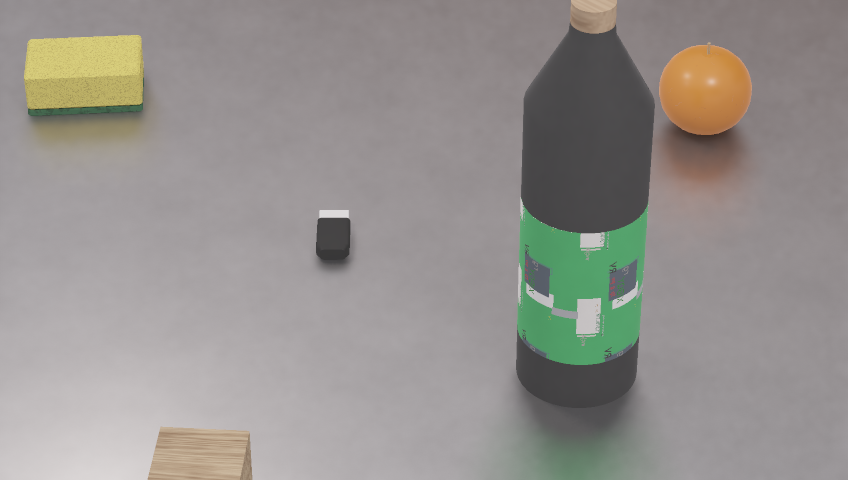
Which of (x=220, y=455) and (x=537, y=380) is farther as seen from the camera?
(x=537, y=380)

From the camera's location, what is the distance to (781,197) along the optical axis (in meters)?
1.90

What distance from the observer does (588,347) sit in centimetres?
165.6

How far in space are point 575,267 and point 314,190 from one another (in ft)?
1.16

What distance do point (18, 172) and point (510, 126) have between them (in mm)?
408

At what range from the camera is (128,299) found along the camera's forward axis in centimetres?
179.1

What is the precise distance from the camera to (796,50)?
207.5cm

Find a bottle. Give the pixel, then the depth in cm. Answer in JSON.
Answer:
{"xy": [583, 215], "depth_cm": 158.8}

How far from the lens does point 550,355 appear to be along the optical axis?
166.8 centimetres

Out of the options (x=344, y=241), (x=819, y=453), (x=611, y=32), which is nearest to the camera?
(x=611, y=32)

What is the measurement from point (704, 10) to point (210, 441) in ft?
2.51

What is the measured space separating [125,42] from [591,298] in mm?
572

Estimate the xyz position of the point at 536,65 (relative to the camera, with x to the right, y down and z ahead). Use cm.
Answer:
(9.8, -15.2, 205.6)

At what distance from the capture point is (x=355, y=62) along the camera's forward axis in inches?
81.12

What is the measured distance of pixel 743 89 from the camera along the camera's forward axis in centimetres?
193.4

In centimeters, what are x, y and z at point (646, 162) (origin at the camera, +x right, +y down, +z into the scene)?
(15.0, -5.2, 159.1)

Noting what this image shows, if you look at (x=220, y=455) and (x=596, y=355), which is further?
(x=596, y=355)

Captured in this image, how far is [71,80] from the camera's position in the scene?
197.4 cm
